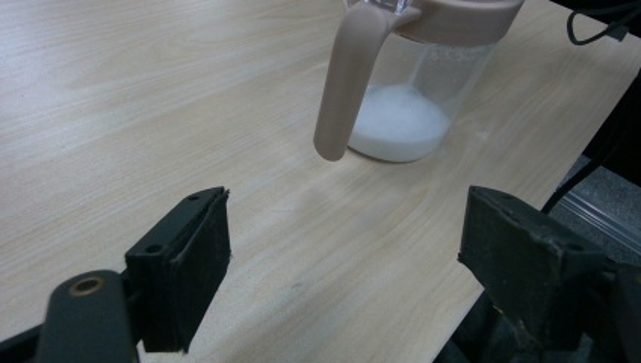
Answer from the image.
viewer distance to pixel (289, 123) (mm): 208
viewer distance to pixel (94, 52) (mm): 225
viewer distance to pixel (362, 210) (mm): 173
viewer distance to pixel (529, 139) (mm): 232
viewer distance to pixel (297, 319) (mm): 133
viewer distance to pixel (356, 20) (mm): 120
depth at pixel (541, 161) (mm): 219
